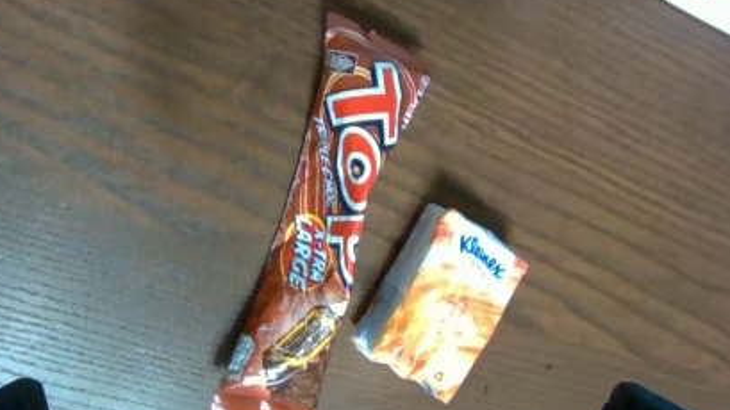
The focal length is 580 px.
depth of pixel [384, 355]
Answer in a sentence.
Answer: I'd say 24.6 cm.
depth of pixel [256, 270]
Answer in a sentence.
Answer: I'd say 25.3 cm.
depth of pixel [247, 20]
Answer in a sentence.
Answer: I'd say 23.8 cm.
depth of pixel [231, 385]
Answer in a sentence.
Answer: I'd say 23.6 cm.
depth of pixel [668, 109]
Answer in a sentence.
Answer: I'd say 32.4 cm.
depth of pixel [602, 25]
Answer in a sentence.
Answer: I'd say 30.2 cm.
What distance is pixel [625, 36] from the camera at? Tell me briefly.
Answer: 30.7 cm.
